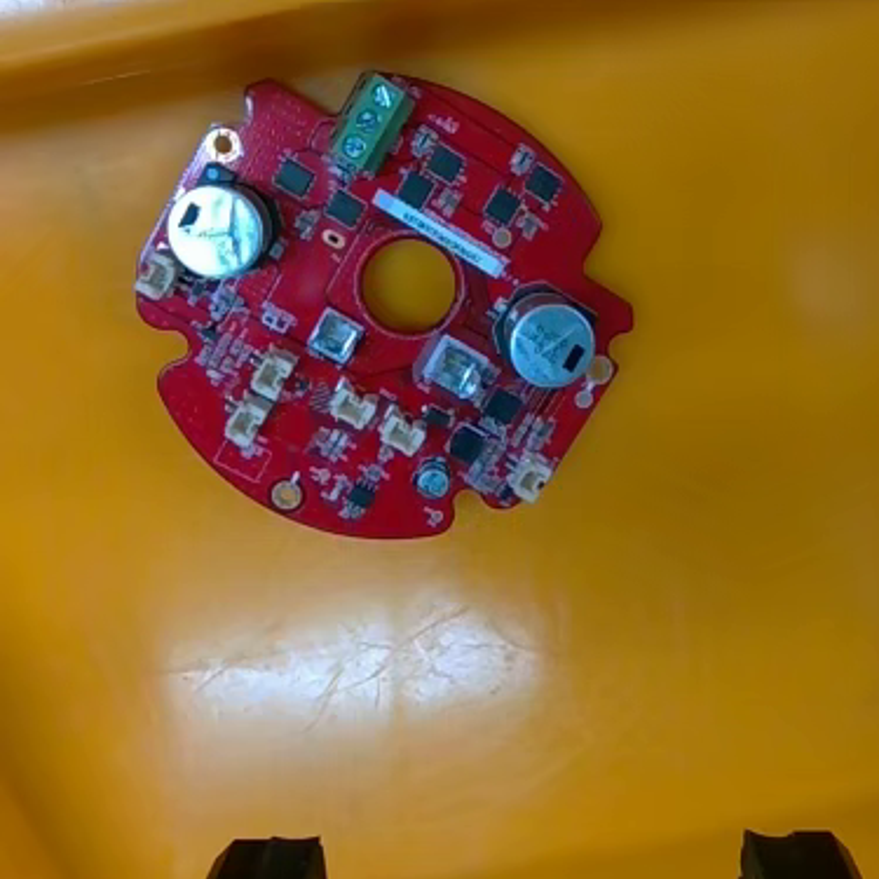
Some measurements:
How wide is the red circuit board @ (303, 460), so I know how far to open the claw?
3.6 inches

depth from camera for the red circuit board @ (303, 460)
7.3 inches

